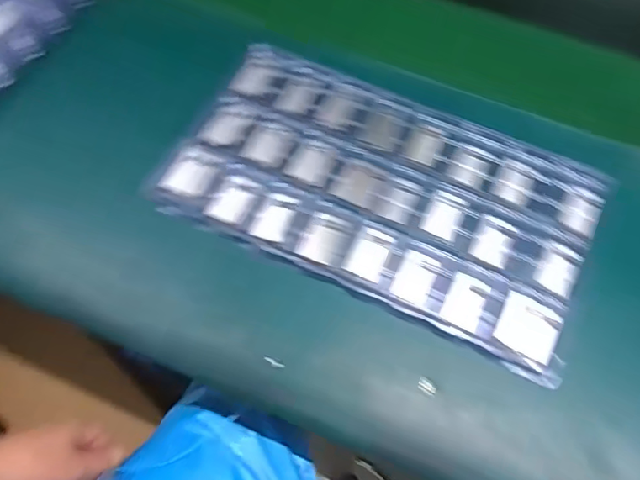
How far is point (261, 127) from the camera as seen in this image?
20.17 inches

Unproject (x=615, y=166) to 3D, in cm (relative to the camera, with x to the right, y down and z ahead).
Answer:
(28.2, -7.0, 46.1)

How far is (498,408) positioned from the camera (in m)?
0.400

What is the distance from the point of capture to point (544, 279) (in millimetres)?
428

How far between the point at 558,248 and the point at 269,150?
283 mm

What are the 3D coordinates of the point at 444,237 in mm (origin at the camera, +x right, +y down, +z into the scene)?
(111, -2, 450)

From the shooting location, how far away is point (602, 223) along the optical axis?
446mm

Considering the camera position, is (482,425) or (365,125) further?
(365,125)

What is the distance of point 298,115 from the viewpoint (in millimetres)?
518

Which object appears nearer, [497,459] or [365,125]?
[497,459]

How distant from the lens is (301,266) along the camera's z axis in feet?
1.482

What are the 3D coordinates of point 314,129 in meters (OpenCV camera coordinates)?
(-0.004, -0.108, 0.510)

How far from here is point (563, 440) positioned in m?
0.383

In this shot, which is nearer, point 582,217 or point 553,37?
point 582,217

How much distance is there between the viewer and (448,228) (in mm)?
453

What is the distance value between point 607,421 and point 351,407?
0.662 ft

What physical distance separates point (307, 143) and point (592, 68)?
14.92 inches

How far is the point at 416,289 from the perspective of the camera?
432 millimetres

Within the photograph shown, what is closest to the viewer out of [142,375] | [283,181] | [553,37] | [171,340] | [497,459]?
[497,459]

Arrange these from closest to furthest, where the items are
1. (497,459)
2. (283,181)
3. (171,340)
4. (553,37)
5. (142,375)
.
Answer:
1. (497,459)
2. (171,340)
3. (283,181)
4. (553,37)
5. (142,375)

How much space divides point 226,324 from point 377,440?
0.508 ft

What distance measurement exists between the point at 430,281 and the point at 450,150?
137 millimetres

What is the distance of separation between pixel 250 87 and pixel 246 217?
146mm
